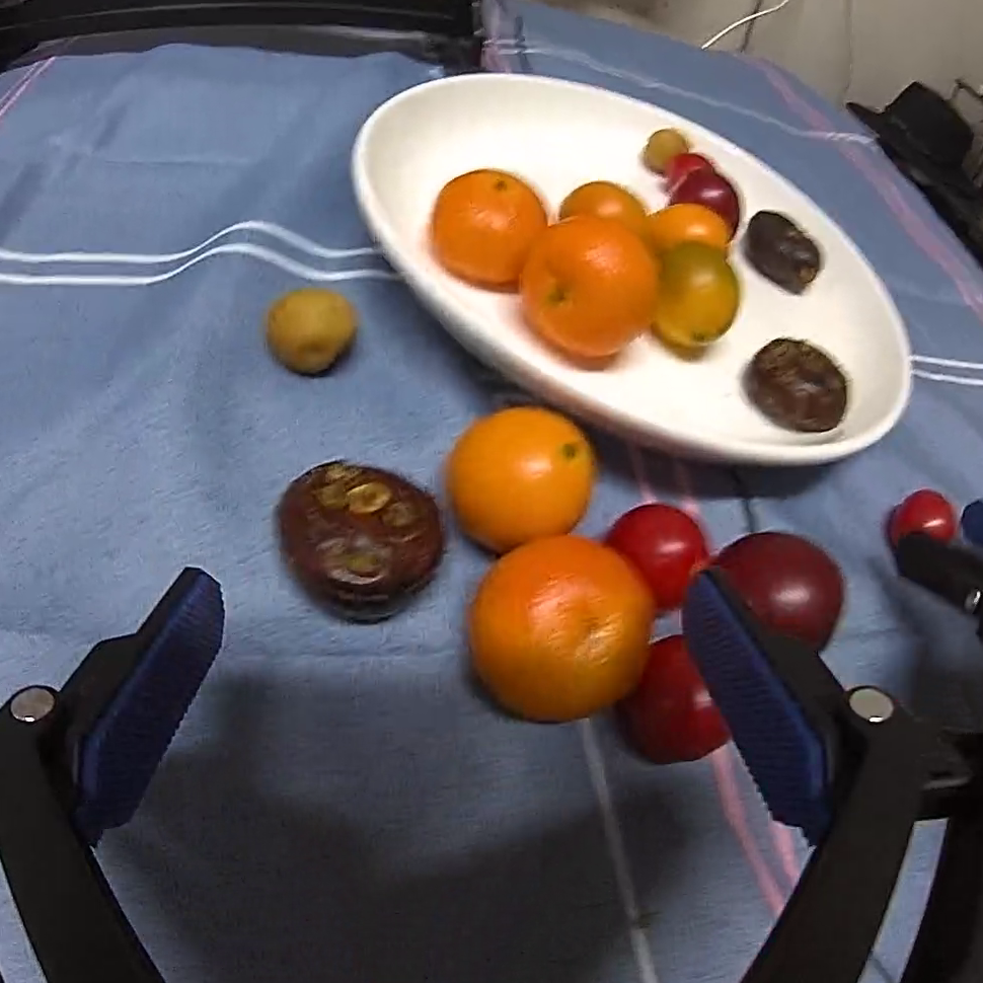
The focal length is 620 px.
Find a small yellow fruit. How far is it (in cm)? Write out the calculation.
Location: (311, 328)
Opposite edges: (266, 331), (357, 331)
Apparent span = 357 − 266 = 91 px
Real span ≈ 2.8 cm
Depth = focal length × real span ÷ apparent span = 620 × 2.8 ÷ 91 = 19.1 cm
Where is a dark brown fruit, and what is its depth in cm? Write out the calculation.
Location: (360, 539)
Opposite edges: (281, 500), (434, 574)
Apparent span = √((434 − 281)² + (574 − 500)²) = 170 px
Real span ≈ 4.0 cm
Depth = focal length × real span ÷ apparent span = 620 × 4.0 ÷ 170 = 14.6 cm
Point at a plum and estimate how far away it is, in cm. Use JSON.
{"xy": [782, 585], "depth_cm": 13.7}
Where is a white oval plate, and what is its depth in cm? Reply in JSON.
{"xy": [856, 311], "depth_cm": 25.6}
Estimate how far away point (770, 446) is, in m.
0.161
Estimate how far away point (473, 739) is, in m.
0.133
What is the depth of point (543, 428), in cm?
15.2
